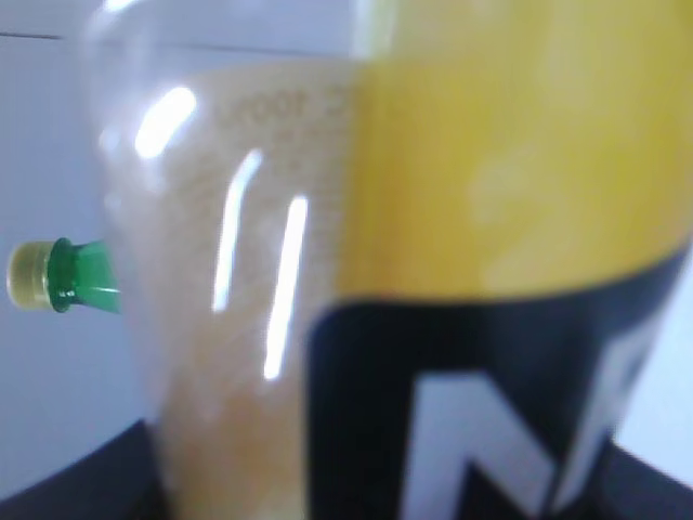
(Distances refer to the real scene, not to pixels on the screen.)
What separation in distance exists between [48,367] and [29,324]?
3.0 cm

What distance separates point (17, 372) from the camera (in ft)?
1.07

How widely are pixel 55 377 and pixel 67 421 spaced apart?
0.092 feet

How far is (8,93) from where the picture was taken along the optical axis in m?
0.28

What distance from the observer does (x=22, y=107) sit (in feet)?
0.94

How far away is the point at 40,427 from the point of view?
0.32 m

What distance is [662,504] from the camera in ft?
0.21

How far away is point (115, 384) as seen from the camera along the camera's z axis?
12.99 inches

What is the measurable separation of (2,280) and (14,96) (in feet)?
0.37

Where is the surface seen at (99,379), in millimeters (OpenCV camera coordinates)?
(-155, 83, 331)

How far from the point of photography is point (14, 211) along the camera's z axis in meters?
0.29

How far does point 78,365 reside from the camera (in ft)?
1.09

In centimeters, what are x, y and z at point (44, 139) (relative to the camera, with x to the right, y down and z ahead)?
(-16.3, -5.7, 28.7)

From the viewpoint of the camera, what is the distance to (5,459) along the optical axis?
31.9 cm

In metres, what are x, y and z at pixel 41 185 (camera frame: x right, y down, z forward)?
(-0.166, -0.032, 0.289)
